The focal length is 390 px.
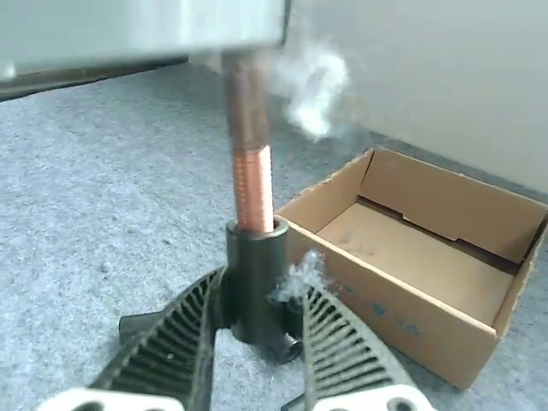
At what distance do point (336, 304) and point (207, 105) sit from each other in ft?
1.701

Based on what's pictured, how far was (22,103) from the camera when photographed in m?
0.549

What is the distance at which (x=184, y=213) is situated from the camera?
1.160 ft

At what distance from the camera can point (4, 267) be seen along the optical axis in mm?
289

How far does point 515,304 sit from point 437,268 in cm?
8.9

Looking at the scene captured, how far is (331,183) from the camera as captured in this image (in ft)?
1.056

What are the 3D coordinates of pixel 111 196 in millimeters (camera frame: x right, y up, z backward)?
(-164, 9, -371)

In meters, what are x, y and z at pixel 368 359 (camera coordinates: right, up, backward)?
(0.019, -0.034, -0.086)

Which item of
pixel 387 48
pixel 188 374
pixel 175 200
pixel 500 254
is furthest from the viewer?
pixel 387 48

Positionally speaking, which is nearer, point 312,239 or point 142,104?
point 312,239

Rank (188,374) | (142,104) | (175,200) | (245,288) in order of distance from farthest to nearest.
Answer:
(142,104)
(175,200)
(245,288)
(188,374)

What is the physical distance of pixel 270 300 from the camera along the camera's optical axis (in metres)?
0.108

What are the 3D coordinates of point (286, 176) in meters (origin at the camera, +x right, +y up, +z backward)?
(0.004, 0.032, -0.417)

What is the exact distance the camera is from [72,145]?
451 millimetres

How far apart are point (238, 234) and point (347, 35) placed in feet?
1.525

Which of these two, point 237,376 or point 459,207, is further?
point 459,207

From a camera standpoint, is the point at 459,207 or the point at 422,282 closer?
the point at 422,282

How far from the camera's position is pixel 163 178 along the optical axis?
1.319 ft

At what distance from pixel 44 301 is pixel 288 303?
22.9 centimetres

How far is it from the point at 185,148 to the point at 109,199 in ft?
0.397

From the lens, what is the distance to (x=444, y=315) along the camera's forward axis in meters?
0.206

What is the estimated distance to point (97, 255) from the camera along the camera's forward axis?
0.998 feet

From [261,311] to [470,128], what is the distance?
0.415m
